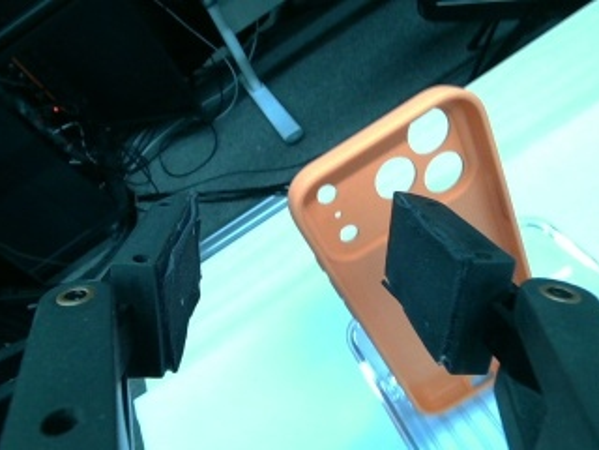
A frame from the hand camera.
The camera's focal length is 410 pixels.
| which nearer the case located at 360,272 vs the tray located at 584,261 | case |
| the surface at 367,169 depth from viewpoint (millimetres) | 148 |
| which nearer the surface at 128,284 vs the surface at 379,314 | surface at 128,284 |
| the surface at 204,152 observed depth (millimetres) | 1504 |
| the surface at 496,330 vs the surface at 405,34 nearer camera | surface at 496,330 |
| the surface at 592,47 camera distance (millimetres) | 339 |
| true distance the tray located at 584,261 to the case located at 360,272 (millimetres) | 150 |
